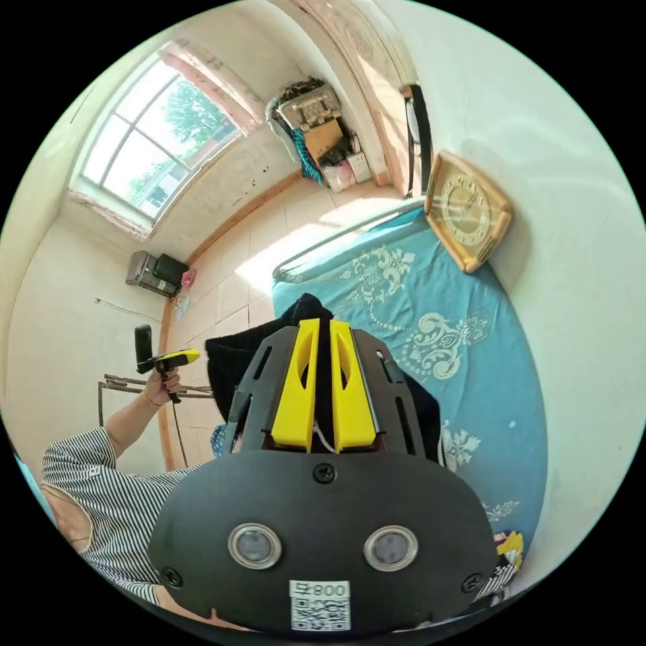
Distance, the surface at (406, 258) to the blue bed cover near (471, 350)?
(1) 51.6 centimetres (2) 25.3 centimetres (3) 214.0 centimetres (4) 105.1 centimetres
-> 1
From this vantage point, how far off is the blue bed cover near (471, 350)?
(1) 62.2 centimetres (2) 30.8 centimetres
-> 1
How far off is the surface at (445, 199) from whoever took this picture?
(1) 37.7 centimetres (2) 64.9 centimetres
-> 2
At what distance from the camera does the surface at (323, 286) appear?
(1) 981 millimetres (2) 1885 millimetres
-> 1
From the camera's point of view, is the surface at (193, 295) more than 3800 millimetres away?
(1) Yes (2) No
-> 2
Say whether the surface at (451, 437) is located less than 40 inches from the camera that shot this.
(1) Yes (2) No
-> 1
